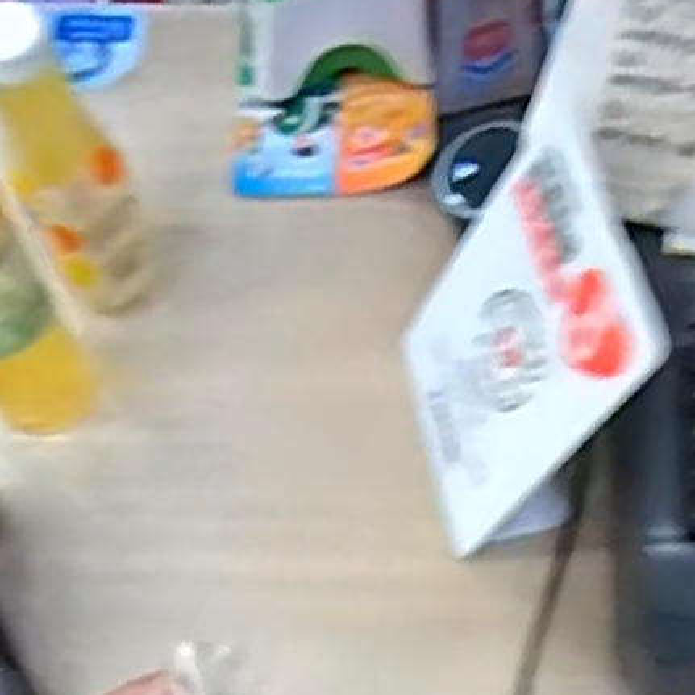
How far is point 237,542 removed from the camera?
68.0 cm

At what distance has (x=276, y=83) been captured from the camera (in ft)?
2.651

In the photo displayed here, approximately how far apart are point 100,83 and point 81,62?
23 mm

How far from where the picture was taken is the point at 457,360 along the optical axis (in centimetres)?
63.0

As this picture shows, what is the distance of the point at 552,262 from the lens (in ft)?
1.778

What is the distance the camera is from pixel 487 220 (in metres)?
0.602

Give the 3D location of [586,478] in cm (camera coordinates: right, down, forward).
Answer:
(13.8, 7.5, 64.4)

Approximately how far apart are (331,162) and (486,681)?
377mm

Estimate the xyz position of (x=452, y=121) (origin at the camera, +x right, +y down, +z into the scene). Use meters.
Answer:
(0.067, -0.141, 0.727)

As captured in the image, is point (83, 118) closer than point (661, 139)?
No

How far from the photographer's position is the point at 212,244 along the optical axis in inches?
30.03

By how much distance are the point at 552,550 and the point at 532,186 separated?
205mm

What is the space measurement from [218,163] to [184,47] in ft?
0.424

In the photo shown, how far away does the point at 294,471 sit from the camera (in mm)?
697

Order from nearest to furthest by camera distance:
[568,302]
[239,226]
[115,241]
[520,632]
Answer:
[568,302], [520,632], [115,241], [239,226]

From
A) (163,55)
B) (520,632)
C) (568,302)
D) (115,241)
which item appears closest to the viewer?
(568,302)

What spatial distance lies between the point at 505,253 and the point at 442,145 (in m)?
0.161

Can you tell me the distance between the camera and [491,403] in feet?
1.966

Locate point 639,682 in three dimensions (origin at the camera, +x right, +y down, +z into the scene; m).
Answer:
(0.142, 0.163, 0.533)

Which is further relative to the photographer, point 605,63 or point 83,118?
point 83,118

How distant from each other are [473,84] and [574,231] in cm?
24.3

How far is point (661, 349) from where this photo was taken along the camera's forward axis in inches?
18.68

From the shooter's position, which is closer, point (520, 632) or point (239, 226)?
point (520, 632)
